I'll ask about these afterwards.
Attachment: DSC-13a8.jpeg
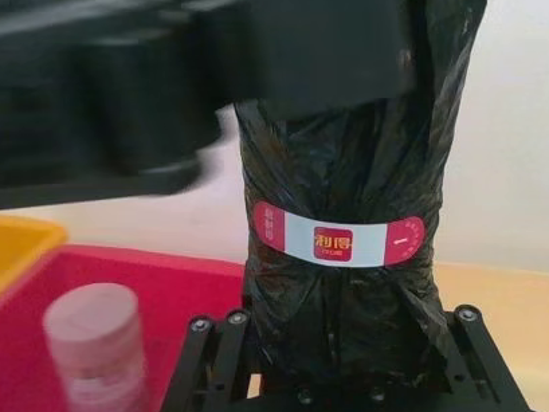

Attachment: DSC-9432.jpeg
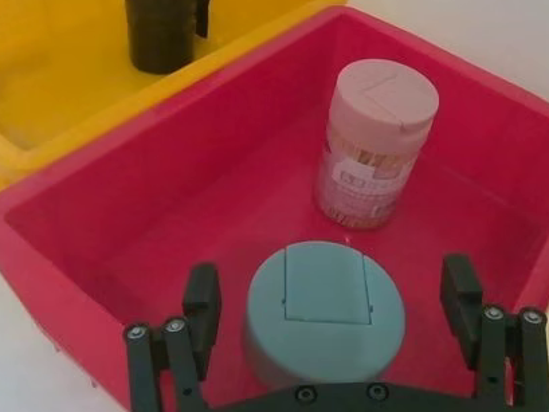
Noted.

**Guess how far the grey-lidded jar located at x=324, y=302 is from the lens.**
around 15.9cm

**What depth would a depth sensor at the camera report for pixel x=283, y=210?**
around 28.8cm

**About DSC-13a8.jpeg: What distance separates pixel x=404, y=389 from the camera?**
around 11.8cm

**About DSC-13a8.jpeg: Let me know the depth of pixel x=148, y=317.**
around 38.8cm

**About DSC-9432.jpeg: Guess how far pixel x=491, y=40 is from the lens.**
around 36.1cm

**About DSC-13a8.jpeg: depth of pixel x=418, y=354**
around 12.8cm

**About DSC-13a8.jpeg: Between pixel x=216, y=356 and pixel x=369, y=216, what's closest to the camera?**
pixel x=369, y=216

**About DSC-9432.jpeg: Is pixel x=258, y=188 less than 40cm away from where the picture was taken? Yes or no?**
yes

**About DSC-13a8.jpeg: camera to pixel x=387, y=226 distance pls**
around 10.8cm

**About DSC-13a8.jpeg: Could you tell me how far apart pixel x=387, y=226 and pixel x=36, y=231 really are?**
around 36.8cm

